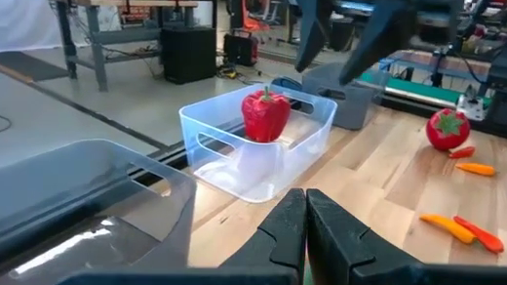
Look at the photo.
Which way would a fan aimed from the round red tomato at <448, 123> at the red pepper at <264, 103> push the air, right or left as seen by the camera?
=> left
Which direction, right or left, should a viewer glance to move from the red pepper at <264, 103> over to the round red tomato at <448, 123> in this picture?
=> right
